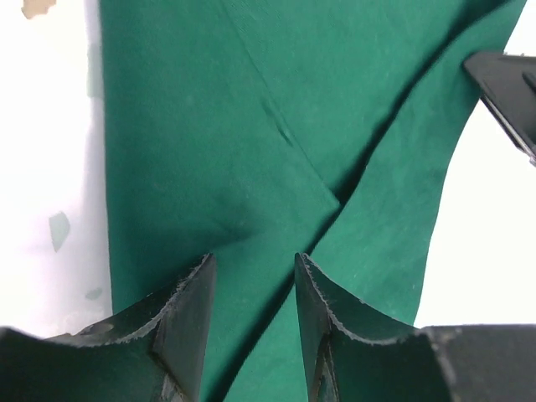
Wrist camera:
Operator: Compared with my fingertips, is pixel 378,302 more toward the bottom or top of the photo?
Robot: Pixel 378,302 is nearer the bottom of the photo than the fingertips.
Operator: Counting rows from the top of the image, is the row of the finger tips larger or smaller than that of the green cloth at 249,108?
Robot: The row number is larger for the finger tips.
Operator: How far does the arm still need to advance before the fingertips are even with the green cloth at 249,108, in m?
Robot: 0.037 meters along the approach axis.
